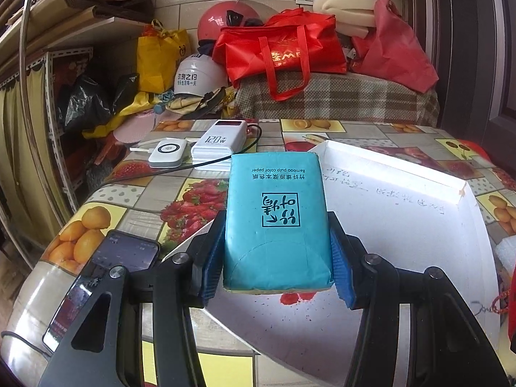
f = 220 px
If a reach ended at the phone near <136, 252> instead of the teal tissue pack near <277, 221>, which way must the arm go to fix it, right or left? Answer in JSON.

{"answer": "right"}

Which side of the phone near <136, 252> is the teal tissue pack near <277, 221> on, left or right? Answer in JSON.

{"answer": "right"}

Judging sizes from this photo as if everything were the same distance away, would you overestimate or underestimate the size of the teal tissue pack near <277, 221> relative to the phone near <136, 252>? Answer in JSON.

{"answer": "overestimate"}

